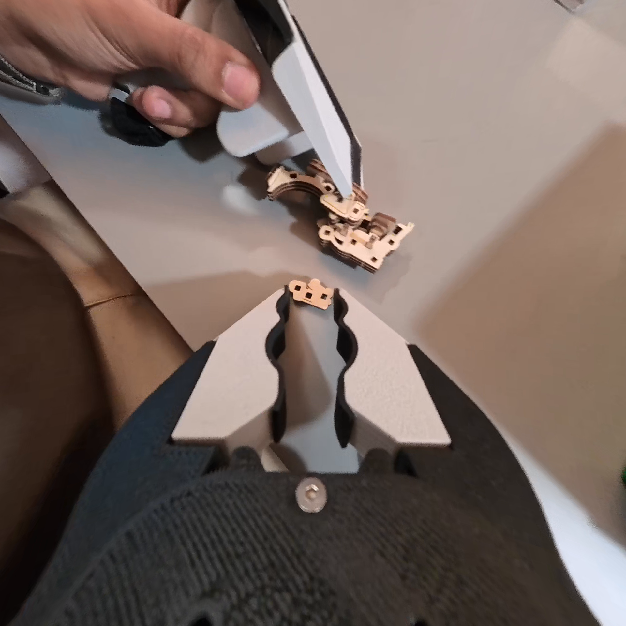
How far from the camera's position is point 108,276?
214 millimetres

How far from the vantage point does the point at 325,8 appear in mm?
222

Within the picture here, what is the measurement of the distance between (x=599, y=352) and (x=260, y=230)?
0.225 meters

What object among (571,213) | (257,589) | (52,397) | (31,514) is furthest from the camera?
(571,213)

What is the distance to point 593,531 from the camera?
0.450 ft

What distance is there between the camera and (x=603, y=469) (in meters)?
0.145

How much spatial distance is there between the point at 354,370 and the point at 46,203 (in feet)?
1.085

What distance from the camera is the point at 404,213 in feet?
0.587

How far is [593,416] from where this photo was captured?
0.152m

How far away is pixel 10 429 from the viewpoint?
13.2cm

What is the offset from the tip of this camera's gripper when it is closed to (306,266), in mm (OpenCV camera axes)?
(-4, -15, 12)

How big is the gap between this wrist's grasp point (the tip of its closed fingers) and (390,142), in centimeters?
13.1

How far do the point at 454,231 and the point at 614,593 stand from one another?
0.682 feet

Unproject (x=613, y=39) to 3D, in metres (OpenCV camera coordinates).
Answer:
(0.270, -0.246, 0.236)

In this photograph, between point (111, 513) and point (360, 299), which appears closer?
point (111, 513)

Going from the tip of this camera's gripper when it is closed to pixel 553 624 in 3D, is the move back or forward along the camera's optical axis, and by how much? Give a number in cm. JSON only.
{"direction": "back", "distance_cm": 11.6}

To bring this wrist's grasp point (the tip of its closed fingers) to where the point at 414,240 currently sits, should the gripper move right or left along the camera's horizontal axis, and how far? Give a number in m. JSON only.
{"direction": "right", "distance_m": 0.067}

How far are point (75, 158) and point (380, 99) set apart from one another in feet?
0.720

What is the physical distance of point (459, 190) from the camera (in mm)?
186

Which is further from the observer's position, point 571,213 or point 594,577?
point 571,213

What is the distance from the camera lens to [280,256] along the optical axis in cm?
16.6

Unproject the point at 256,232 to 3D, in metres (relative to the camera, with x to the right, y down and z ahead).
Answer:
(-0.036, -0.051, 0.169)

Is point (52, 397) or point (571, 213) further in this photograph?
point (571, 213)

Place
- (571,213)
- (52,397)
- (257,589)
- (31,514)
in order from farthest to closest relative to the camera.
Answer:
(571,213)
(52,397)
(31,514)
(257,589)

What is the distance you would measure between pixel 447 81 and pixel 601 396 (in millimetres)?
251

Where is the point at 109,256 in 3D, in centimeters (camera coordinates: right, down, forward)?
(-17.3, -4.8, 22.3)

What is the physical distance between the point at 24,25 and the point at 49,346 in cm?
16.1
